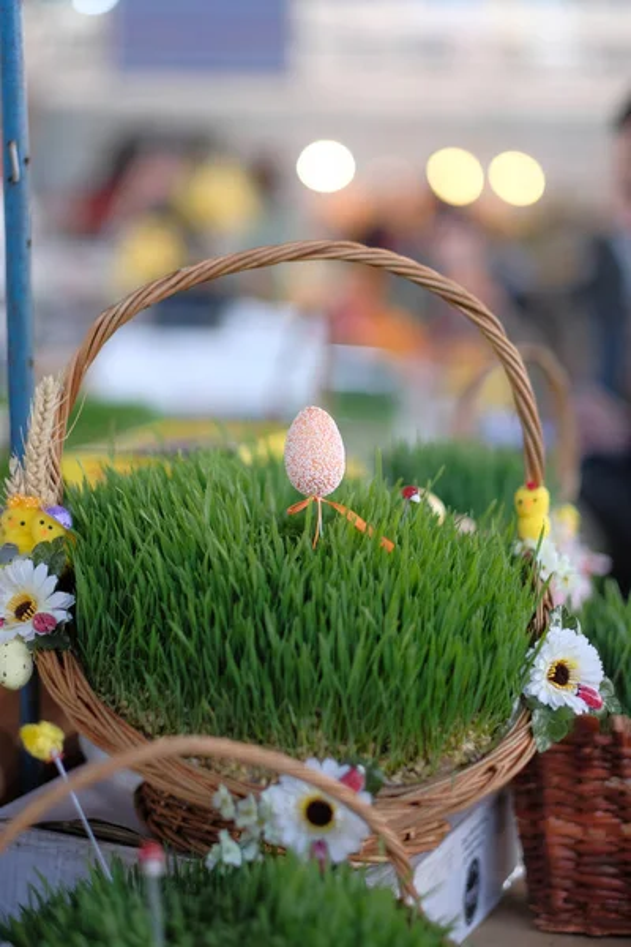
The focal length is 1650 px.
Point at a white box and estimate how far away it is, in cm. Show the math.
Position in the image: (467, 867)
Edges: (429, 917), (511, 807)
Size in pixels = √((511 − 429)² + (917 − 807)²) = 137 px
Physical size ≈ 9.4 cm
Depth = focal length × physical size / size in pixels = 1650 × 9.4 / 137 = 113.2 cm
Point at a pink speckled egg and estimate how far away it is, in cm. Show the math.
Position in the image: (314, 453)
Edges: (311, 407), (317, 496)
Size in pixels = √((317 − 311)² + (496 − 407)²) = 89 px
Physical size ≈ 5.5 cm
Depth = focal length × physical size / size in pixels = 1650 × 5.5 / 89 = 102.0 cm
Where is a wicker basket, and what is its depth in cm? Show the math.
Position in the image: (190, 782)
Edges: (204, 848), (313, 242)
Size in pixels = √((313 − 204)² + (848 − 242)²) = 616 px
Physical size ≈ 37.5 cm
Depth = focal length × physical size / size in pixels = 1650 × 37.5 / 616 = 100.4 cm
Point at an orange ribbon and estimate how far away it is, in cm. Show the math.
Position in the image: (343, 513)
Edges: (294, 504), (393, 543)
Size in pixels = √((393 − 294)² + (543 − 504)²) = 106 px
Physical size ≈ 6.7 cm
Depth = focal length × physical size / size in pixels = 1650 × 6.7 / 106 = 104.3 cm
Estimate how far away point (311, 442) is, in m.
1.014
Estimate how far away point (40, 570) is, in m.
1.008
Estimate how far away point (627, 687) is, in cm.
112.9
